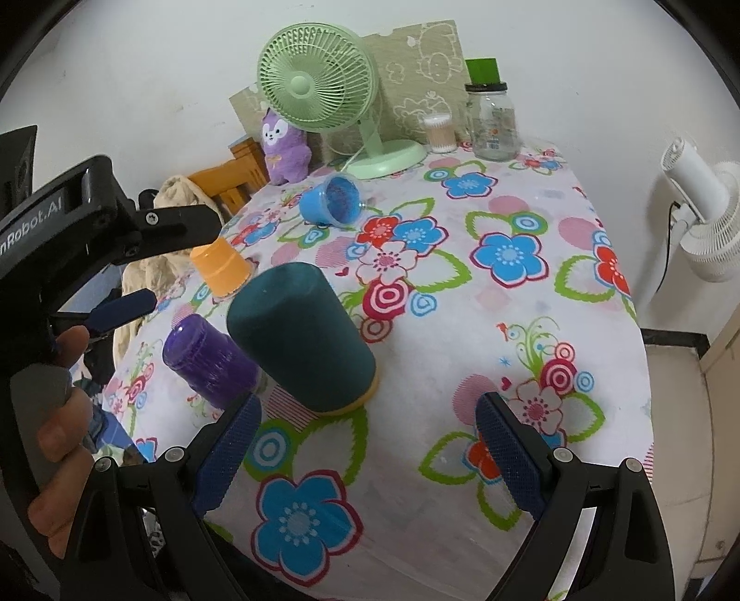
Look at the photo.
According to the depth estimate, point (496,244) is 275 millimeters from the camera.
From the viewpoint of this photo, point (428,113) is 494 millimeters away.
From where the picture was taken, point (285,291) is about 141 millimeters away.
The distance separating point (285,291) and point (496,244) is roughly 233 millimeters.
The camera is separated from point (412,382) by 209 millimeters.
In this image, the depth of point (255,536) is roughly 156 millimeters.
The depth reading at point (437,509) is 144 millimeters.
